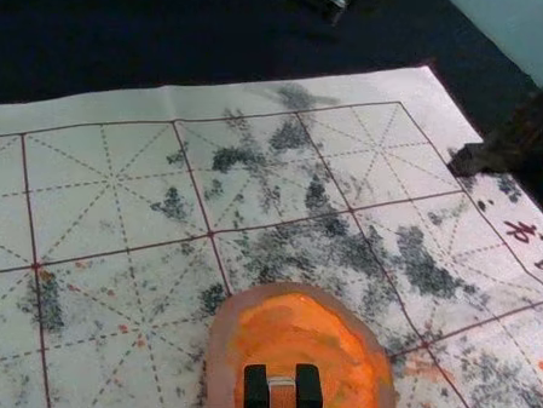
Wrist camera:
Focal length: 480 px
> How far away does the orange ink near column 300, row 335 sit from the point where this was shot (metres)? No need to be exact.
Maybe 0.24 metres.
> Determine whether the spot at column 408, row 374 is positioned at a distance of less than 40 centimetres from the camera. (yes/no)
Yes.
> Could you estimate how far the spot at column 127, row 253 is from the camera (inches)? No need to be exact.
Its depth is about 11 inches.
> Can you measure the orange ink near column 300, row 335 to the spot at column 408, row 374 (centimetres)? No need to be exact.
approx 6 centimetres
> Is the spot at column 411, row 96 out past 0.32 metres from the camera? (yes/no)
Yes.
